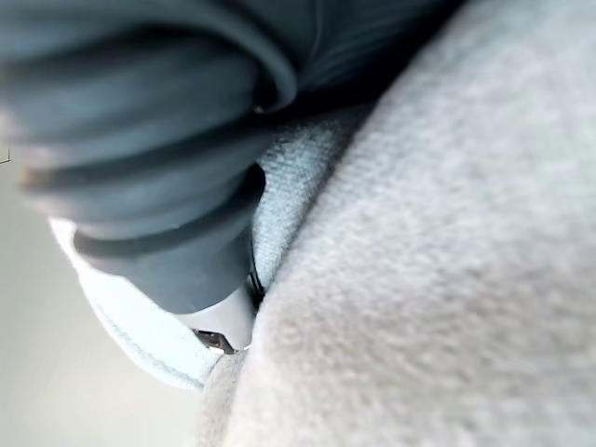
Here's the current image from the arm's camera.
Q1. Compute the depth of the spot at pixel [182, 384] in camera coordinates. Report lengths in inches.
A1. 4.8 in

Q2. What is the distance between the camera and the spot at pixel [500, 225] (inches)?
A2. 1.8 in

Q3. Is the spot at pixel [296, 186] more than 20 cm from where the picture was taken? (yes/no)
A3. no

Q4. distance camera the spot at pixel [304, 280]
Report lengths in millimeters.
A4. 72 mm

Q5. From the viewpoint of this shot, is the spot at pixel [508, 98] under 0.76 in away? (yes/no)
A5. no

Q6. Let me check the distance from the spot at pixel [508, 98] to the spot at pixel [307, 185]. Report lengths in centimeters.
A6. 4.5 cm

